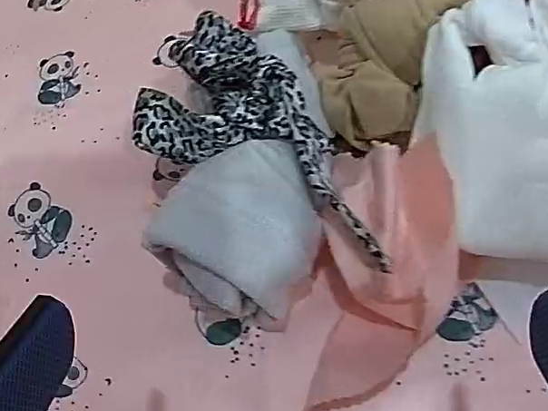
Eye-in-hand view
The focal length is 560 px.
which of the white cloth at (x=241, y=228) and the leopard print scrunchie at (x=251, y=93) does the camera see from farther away the leopard print scrunchie
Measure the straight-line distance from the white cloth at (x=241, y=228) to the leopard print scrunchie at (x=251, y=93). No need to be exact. 53 millimeters
